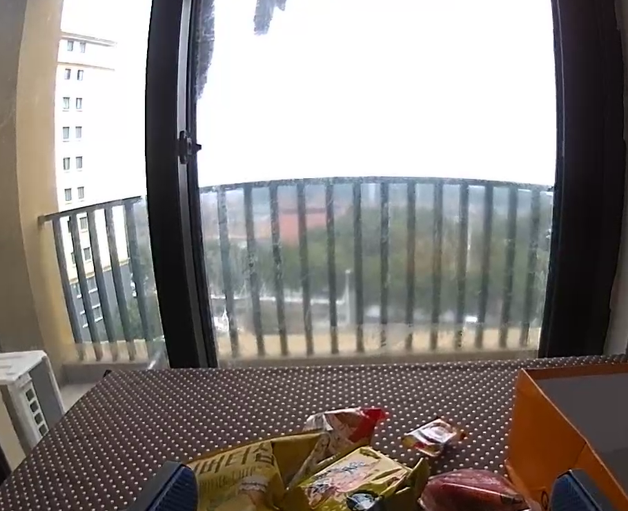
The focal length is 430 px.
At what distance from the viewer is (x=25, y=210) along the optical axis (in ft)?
6.662

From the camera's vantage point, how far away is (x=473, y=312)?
905mm

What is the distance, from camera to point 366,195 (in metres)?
0.900

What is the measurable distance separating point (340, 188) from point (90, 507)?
2.413 feet

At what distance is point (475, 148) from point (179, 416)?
756 mm

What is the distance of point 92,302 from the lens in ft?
6.757

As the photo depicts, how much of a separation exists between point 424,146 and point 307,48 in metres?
0.322

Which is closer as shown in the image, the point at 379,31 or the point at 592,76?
the point at 592,76

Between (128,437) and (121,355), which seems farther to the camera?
(121,355)

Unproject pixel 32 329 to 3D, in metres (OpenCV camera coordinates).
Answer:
(-1.686, 0.333, 2.135)

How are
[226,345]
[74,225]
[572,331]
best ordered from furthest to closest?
[74,225], [226,345], [572,331]

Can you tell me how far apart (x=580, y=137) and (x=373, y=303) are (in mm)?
558

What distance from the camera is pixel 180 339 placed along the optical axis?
3.027 feet

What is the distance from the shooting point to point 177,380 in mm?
727

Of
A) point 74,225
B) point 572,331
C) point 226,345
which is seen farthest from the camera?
point 74,225

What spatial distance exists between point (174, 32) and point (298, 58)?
0.907 feet

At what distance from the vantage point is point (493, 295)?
2.901ft

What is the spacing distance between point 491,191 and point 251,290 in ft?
1.849

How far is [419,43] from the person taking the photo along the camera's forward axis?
81.2 cm

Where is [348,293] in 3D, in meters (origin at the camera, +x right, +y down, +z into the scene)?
(0.077, 0.084, 0.944)

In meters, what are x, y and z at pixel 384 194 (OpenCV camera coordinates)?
(0.144, -0.131, 0.894)

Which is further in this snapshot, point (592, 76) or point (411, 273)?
point (411, 273)

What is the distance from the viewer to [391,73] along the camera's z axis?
0.834 meters
